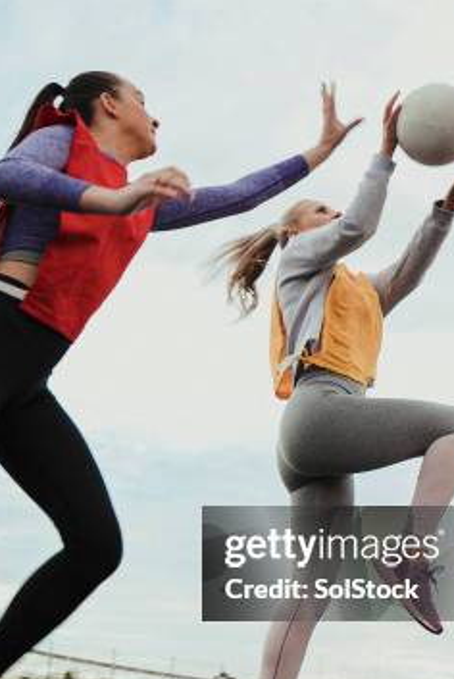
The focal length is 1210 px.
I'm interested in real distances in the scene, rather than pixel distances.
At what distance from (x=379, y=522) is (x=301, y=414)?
0.51 metres

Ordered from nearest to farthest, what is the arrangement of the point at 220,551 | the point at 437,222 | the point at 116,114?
the point at 116,114 → the point at 437,222 → the point at 220,551

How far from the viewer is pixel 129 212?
3522 millimetres

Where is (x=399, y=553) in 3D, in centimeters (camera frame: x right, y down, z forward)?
(62, 77, 430)

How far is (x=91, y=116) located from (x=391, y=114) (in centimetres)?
124

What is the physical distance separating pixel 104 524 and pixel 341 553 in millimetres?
1105

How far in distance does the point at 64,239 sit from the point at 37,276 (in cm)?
15

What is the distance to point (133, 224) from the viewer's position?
3995mm

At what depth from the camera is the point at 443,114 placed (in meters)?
4.76

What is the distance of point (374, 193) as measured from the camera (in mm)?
4623

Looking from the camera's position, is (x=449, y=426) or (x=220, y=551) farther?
(x=220, y=551)

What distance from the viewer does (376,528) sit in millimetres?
4516

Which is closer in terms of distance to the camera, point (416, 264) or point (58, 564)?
point (58, 564)

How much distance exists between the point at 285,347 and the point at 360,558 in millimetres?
943

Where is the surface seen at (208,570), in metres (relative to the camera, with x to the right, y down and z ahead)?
(-0.11, 1.42, 7.44)

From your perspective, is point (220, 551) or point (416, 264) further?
point (220, 551)

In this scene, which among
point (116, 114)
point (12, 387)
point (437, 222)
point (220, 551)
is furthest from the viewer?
point (220, 551)

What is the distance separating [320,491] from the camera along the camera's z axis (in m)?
4.81

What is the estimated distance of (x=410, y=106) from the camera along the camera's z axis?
15.8 ft

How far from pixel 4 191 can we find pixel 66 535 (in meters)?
1.10

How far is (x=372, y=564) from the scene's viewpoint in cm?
442

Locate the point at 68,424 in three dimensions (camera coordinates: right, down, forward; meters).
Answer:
(-0.52, 0.28, 3.97)

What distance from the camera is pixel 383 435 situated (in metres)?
4.49
